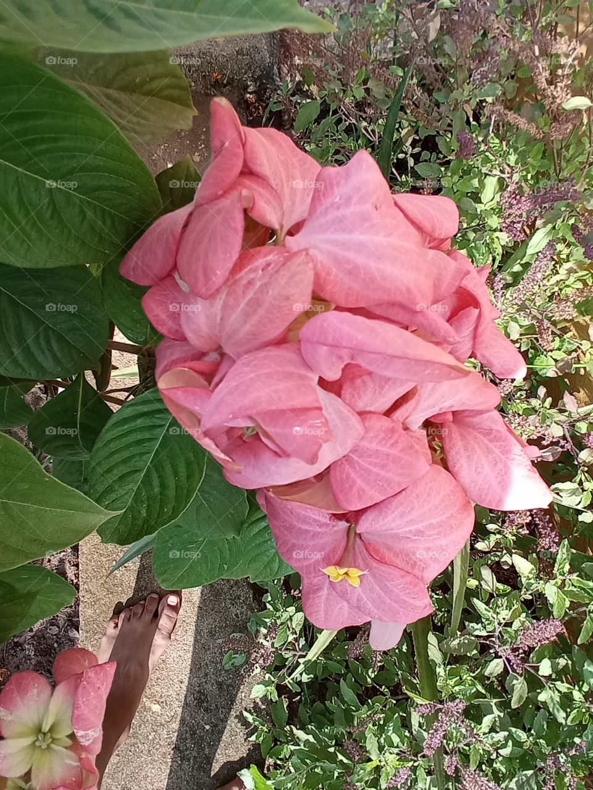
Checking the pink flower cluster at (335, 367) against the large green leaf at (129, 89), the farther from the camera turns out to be the large green leaf.
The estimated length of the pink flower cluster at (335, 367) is 8.4 inches.
